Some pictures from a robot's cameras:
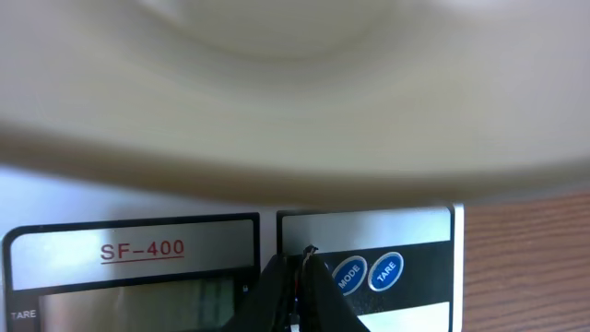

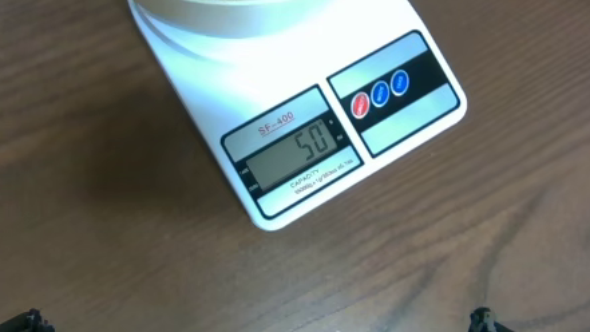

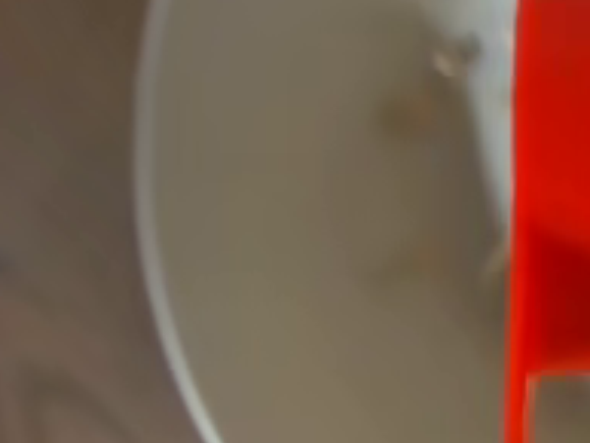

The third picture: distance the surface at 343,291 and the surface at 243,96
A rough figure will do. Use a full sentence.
Measured point to point, the surface at 343,291 and the surface at 243,96 are 5 centimetres apart.
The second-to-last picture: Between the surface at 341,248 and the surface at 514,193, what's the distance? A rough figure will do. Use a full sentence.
The estimated distance from the surface at 514,193 to the surface at 341,248 is 12 centimetres.
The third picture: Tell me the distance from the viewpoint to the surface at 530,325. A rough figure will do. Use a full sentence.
Looking through the camera, the surface at 530,325 is about 10 centimetres away.
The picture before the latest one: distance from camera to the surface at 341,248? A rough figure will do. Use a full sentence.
In camera coordinates, the surface at 341,248 has a depth of 26 centimetres.
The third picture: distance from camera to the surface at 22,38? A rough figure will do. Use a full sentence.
The estimated depth of the surface at 22,38 from the camera is 46 centimetres.
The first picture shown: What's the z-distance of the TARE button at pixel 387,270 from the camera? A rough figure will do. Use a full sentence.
The range from the camera to the TARE button at pixel 387,270 is 11 centimetres.
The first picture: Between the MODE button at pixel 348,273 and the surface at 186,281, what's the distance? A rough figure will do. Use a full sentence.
The distance separating the MODE button at pixel 348,273 and the surface at 186,281 is roughly 5 centimetres.
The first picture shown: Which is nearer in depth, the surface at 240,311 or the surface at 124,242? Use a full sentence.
When the surface at 240,311 and the surface at 124,242 are compared by distance to the camera, the closer is the surface at 240,311.
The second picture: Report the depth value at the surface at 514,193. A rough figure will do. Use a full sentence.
The distance from the camera to the surface at 514,193 is 28 centimetres.
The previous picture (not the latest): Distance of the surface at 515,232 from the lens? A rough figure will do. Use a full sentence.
In camera coordinates, the surface at 515,232 has a depth of 28 centimetres.
